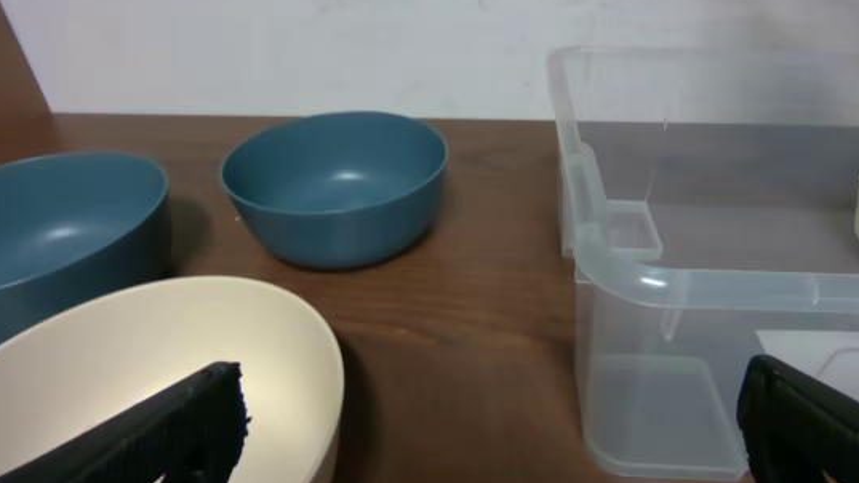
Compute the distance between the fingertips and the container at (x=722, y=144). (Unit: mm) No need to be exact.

It's 376 millimetres.

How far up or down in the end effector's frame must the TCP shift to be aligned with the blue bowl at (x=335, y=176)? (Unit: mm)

Move 113 millimetres down.

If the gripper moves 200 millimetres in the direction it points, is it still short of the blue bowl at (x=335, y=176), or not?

Yes.

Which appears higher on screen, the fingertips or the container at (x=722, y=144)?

The container at (x=722, y=144) is higher in the photo.

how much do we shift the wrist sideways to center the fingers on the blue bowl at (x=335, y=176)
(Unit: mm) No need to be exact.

It's 133 millimetres left.

